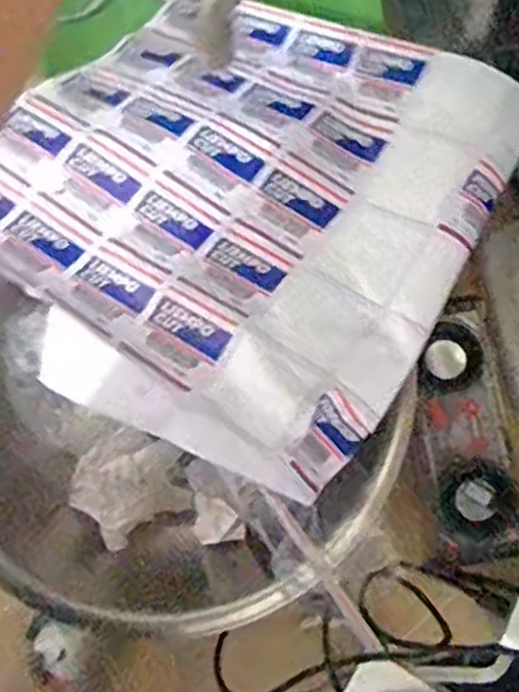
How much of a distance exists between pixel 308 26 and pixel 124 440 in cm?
31.1

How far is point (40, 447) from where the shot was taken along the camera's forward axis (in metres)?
0.546

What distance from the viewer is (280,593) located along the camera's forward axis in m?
0.467

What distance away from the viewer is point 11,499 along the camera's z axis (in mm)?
548

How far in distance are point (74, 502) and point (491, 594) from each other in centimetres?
27.4

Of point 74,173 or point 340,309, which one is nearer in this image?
point 340,309

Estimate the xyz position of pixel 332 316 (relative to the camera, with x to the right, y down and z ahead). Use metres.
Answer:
(0.042, -0.017, 0.462)

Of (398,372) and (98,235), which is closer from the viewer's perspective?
(398,372)

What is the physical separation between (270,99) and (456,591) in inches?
13.50

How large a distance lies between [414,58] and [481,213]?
121 millimetres

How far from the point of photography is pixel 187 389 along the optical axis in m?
0.442

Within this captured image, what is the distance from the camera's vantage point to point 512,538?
50.1cm

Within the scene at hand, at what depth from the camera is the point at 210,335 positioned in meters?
0.459

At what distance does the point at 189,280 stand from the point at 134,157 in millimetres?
95

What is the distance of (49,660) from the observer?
540 mm

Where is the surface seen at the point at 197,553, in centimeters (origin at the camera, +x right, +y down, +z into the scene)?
(-4.1, 13.8, 54.0)

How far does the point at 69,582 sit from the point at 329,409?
23.0cm

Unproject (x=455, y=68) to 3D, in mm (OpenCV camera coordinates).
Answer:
(122, -173, 493)

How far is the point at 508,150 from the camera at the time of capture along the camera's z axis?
0.476 meters

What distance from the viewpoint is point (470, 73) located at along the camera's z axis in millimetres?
485
